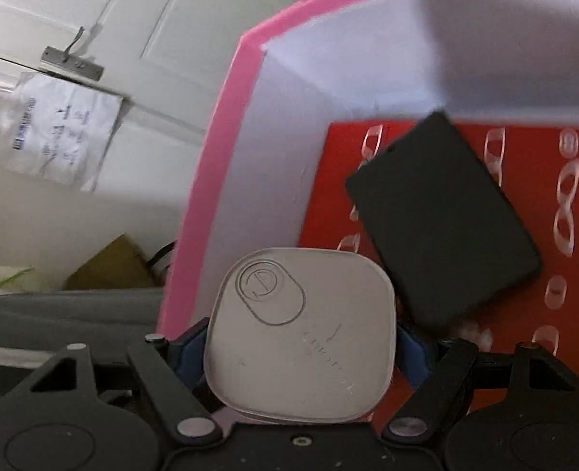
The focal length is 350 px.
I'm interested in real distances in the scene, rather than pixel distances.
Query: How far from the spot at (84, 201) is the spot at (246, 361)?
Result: Approximately 97.4 cm.
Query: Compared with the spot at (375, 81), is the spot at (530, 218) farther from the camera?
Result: nope
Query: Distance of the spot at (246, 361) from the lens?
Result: The camera is 11.3 cm from the spot at (246, 361).
